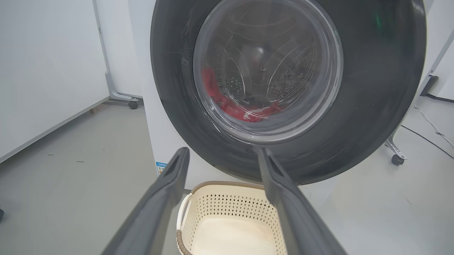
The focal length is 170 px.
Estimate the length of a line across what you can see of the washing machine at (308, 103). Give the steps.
Real size ≈ 52.2 cm
Opposite edges: (144, 103), (410, 103)
Size in the image = 410 - 144 = 266 px
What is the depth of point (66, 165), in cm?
57.0
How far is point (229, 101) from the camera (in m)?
0.45
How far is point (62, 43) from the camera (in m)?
0.72
